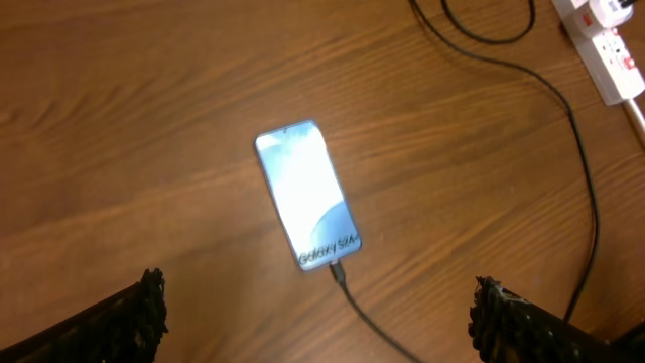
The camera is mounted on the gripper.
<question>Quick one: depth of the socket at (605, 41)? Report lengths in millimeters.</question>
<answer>I'd say 478 millimeters.</answer>
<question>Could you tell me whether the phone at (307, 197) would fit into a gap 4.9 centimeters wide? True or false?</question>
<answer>False.</answer>
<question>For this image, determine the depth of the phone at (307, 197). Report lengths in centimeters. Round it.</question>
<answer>I'd say 36 centimeters.</answer>
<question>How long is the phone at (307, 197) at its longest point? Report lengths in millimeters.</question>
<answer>Best guess, 157 millimeters.</answer>
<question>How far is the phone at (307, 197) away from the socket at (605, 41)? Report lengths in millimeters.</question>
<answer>Around 500 millimeters, point to point.</answer>
